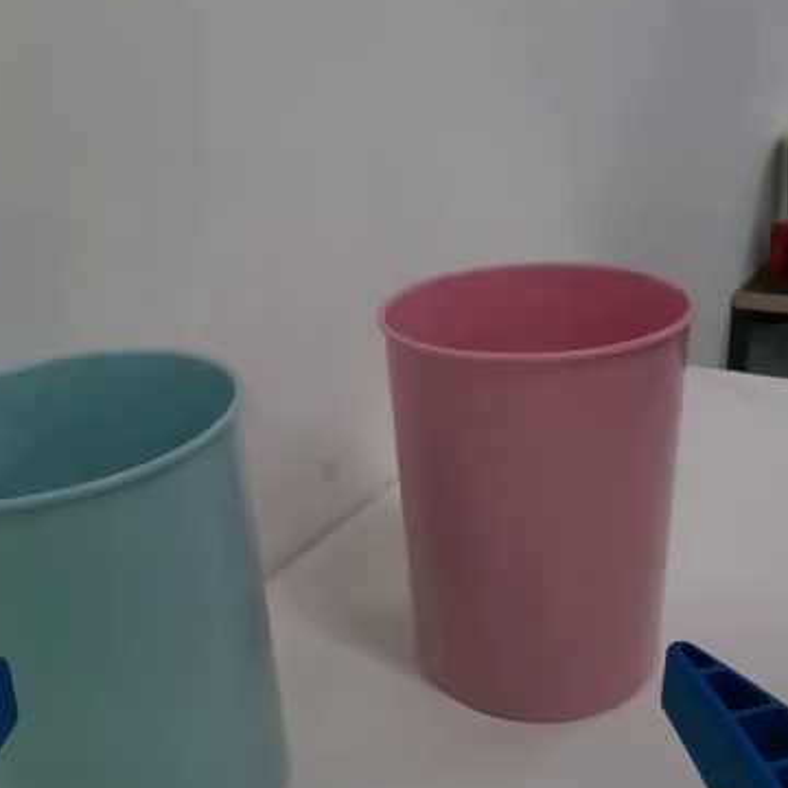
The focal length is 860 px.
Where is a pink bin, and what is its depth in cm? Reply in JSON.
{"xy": [539, 495], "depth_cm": 42.7}
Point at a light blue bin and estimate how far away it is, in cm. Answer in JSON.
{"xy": [99, 646], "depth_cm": 34.7}
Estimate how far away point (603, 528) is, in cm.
43.9
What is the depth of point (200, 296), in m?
0.538
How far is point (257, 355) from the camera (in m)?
0.589
